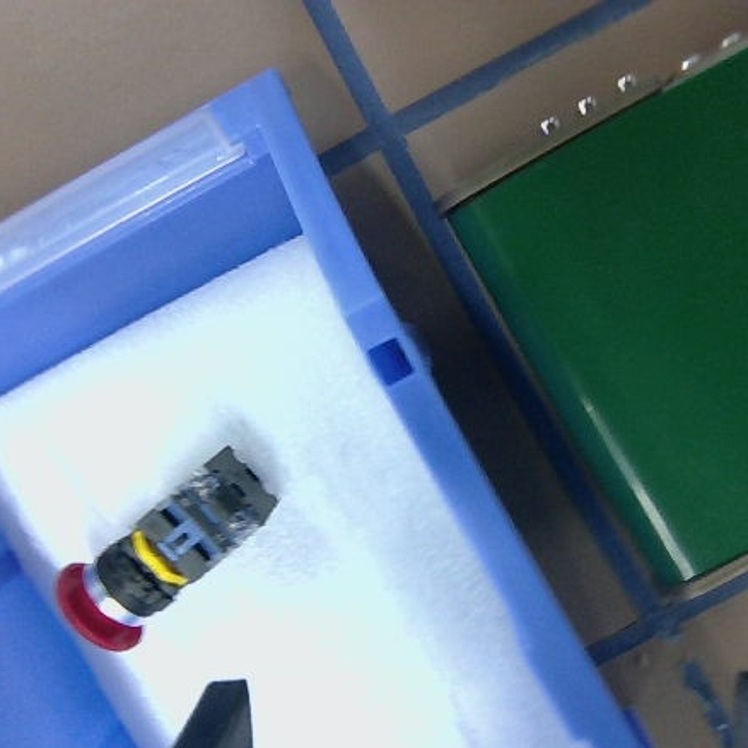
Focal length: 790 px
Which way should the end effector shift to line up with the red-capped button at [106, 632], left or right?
Left.
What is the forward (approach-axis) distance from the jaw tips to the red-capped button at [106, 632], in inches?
4.7 in.
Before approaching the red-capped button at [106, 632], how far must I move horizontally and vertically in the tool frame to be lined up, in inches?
5.0 in left and 1.4 in down.
